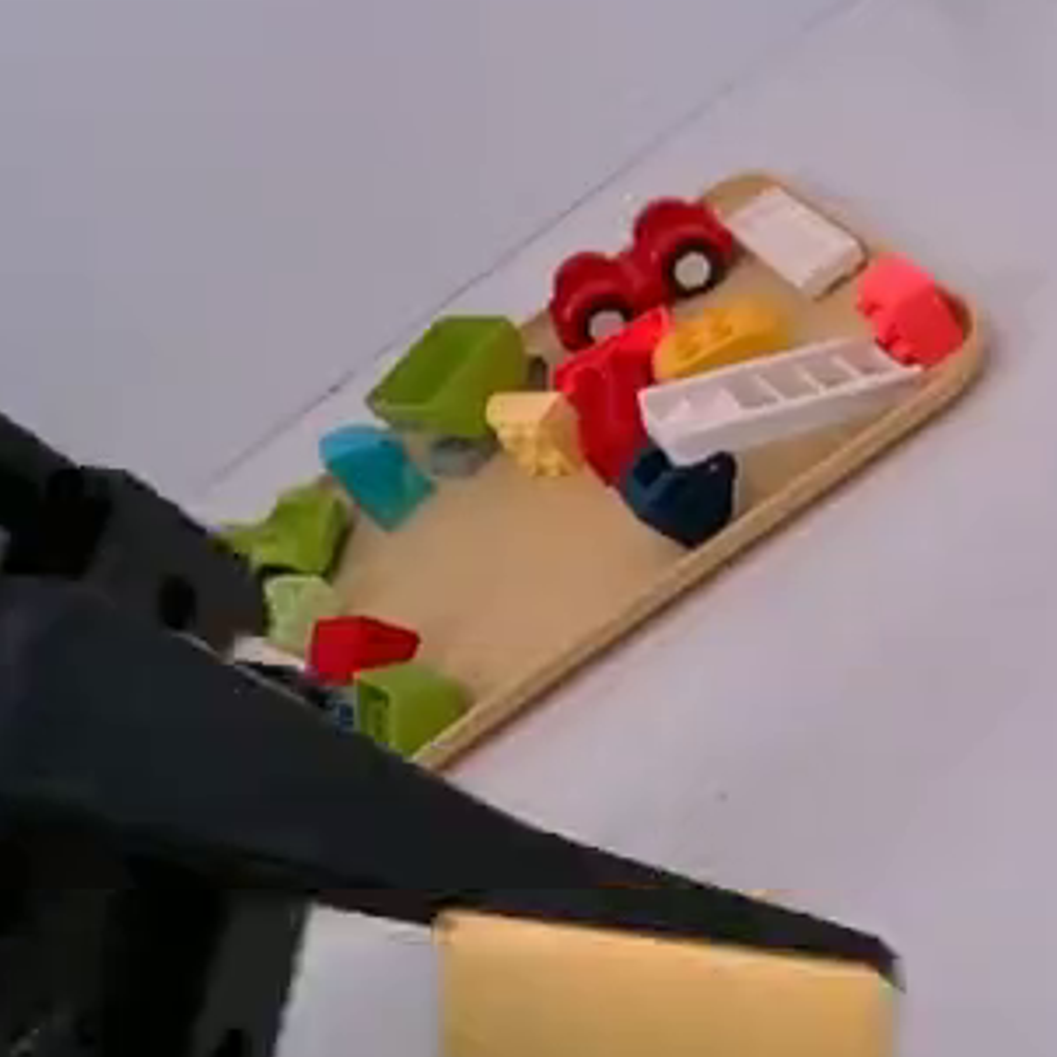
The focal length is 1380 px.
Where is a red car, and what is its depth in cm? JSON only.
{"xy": [680, 253], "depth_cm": 65.0}
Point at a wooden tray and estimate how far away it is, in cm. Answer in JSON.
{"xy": [516, 572], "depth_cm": 58.0}
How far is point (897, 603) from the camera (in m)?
0.444
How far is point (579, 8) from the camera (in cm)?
78.3
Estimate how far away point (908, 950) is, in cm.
35.3
